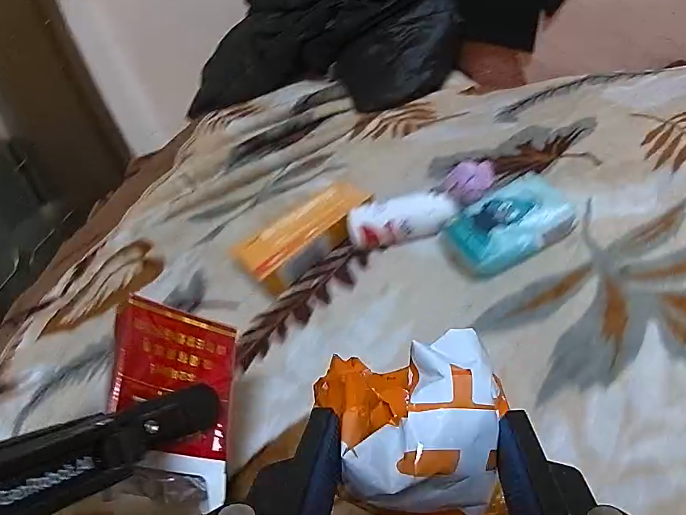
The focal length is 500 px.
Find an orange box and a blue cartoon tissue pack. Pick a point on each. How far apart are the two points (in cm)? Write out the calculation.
Orange box: pixel (292, 243), depth: about 34.0 cm
Blue cartoon tissue pack: pixel (525, 214), depth: about 29.2 cm
Offset in the image plane: about 15.3 cm
Depth offset = 34.0 - 29.2 = 4.8 cm
Distance = sqrt(offset in the image plane^2 + depth offset^2) = sqrt(15.3^2 + 4.8^2) = 16.0 cm
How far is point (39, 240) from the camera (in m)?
0.842
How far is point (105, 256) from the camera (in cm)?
49.3
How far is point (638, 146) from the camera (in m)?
0.358
